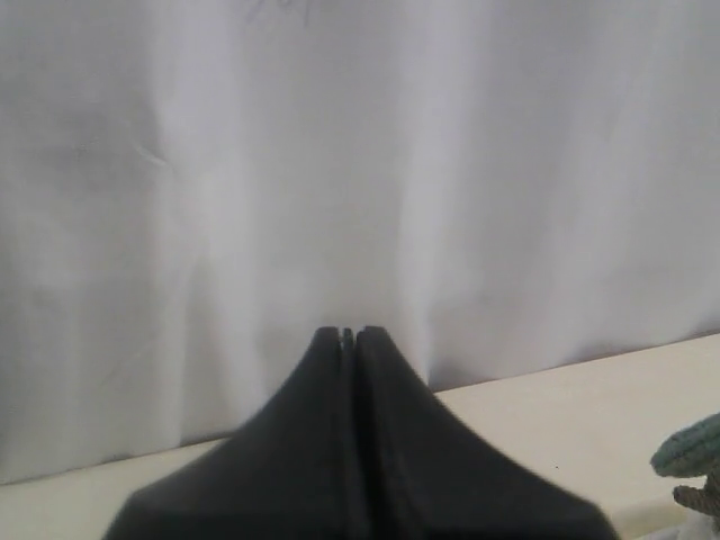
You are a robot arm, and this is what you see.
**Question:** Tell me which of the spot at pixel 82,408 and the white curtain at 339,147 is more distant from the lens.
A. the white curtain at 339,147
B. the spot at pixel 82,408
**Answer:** B

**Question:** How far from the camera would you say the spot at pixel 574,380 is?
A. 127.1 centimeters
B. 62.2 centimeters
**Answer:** B

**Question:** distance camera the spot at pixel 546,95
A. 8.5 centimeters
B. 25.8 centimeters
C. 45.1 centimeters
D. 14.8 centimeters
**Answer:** C

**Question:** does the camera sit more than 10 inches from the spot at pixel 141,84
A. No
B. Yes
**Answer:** B

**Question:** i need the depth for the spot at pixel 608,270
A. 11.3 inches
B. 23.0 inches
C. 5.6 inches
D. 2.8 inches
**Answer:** B

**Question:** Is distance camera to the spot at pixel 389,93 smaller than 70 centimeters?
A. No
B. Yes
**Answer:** B

